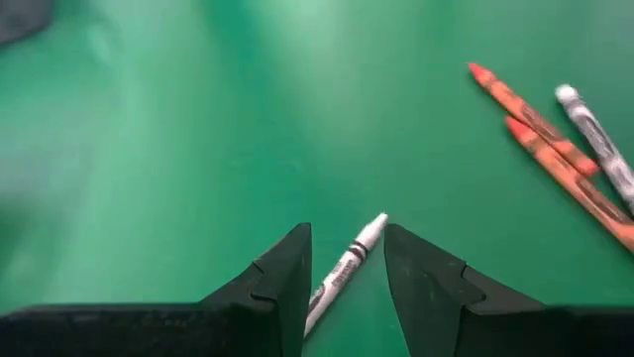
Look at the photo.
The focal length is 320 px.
Input: Tell me the distance from the viewpoint to the spot at (x=612, y=230).
Output: roughly 13.9 centimetres
Input: how far away is the spot at (x=392, y=257) from the camera in this shot
Output: roughly 9.4 centimetres
Input: Find the distance between the spot at (x=327, y=34) and the camera.
Output: roughly 24.5 centimetres
Input: What's the range from the camera to the spot at (x=395, y=160)?
Output: roughly 18.1 centimetres
Input: Tell me how far it is between the spot at (x=395, y=160) and the spot at (x=162, y=105).
Output: roughly 17.6 centimetres
Input: Please compute the straight-line distance between the spot at (x=392, y=257) and the spot at (x=612, y=230).
Output: roughly 11.6 centimetres
Input: Report the depth value at the spot at (x=243, y=113).
Output: roughly 22.0 centimetres
